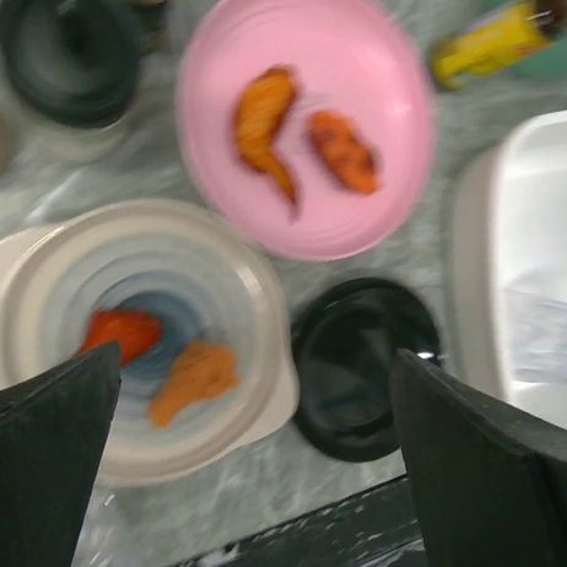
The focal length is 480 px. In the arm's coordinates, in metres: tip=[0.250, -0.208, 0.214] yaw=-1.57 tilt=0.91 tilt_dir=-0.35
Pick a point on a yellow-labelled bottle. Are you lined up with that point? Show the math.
Yellow-labelled bottle: at (518, 30)
Going straight down, the gripper lands at: (151, 311)
Offset right in the image ≈ 0.226 m
Offset up in the image ≈ 0.192 m
Image right, in the arm's axes = (cos(yaw), sin(yaw)) = (cos(-1.57), sin(-1.57)) = (0.001, -1.000)
Image up, in the arm's axes = (-sin(yaw), cos(yaw)) = (1.000, 0.001)
Move = offset right × image right + offset up × image up = 0.226 × (0.001, -1.000) + 0.192 × (1.000, 0.001) = (0.192, -0.226) m
Target = tip + move = (0.250, -0.208) + (0.192, -0.226) = (0.442, -0.434) m
Length of the move = √(0.192² + (-0.226)²) = 0.297 m
Lined up (within 0.02 m)? 0.297 ≥ 0.02, so no
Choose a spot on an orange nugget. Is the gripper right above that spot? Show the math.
Orange nugget: at (203, 373)
Going straight down, the gripper lands at: (151, 311)
Offset right in the image ≈ 0.027 m
Offset up in the image ≈ -0.037 m
Image right, in the arm's axes = (cos(yaw), sin(yaw)) = (cos(-1.57), sin(-1.57)) = (0.001, -1.000)
Image up, in the arm's axes = (-sin(yaw), cos(yaw)) = (1.000, 0.001)
Move = offset right × image right + offset up × image up = 0.027 × (0.001, -1.000) + (-0.037) × (1.000, 0.001) = (-0.037, -0.027) m
Target = tip + move = (0.250, -0.208) + (-0.037, -0.027) = (0.213, -0.235) m
Length of the move = √((-0.037)² + (-0.027)²) = 0.046 m
Lined up (within 0.02 m)? 0.046 ≥ 0.02, so no
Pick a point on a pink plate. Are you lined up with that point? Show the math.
Pink plate: at (357, 68)
Going straight down, the gripper lands at: (151, 311)
Offset right in the image ≈ 0.155 m
Offset up in the image ≈ 0.186 m
Image right, in the arm's axes = (cos(yaw), sin(yaw)) = (cos(-1.57), sin(-1.57)) = (0.001, -1.000)
Image up, in the arm's axes = (-sin(yaw), cos(yaw)) = (1.000, 0.001)
Move = offset right × image right + offset up × image up = 0.155 × (0.001, -1.000) + 0.186 × (1.000, 0.001) = (0.186, -0.155) m
Target = tip + move = (0.250, -0.208) + (0.186, -0.155) = (0.436, -0.363) m
Length of the move = √(0.186² + (-0.155)²) = 0.242 m
Lined up (within 0.02 m)? 0.242 ≥ 0.02, so no
